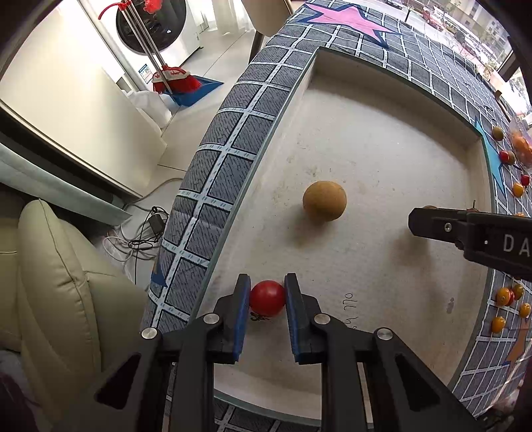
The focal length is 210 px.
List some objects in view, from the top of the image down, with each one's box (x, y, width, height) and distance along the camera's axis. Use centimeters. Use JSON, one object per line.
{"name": "red broom", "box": [98, 0, 104, 93], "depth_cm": 67.8}
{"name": "shallow wooden tray", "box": [199, 49, 293, 370], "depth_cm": 14.7}
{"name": "blue dustpan", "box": [169, 76, 54, 31], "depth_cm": 81.0}
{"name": "brown ball", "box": [303, 181, 44, 40], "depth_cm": 11.6}
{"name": "black power adapter", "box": [148, 213, 18, 24], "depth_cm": 71.3}

